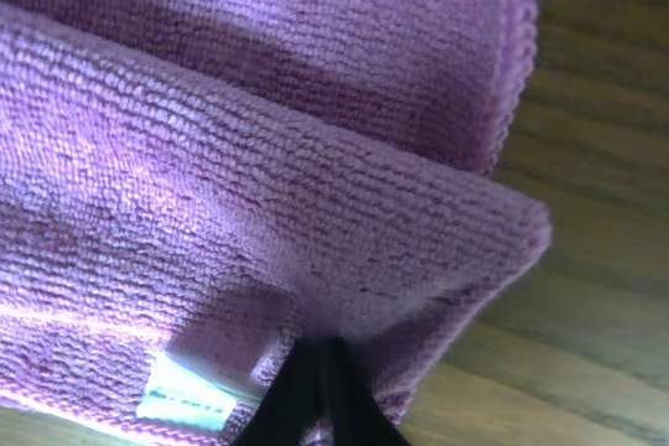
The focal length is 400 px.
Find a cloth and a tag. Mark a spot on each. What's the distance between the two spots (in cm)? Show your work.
Cloth: at (207, 196), depth ≈ 8.0 cm
Tag: at (182, 400), depth ≈ 9.6 cm
Difference across the image ≈ 4.9 cm
Depth difference = 9.6 - 8.0 = 1.6 cm
Straight-line distance = √(difference across the image² + depth difference²) = √(4.9² + 1.6²) = 5.2 cm
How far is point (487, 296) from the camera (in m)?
0.08
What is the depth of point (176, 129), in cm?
7.4
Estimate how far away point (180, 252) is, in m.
0.09
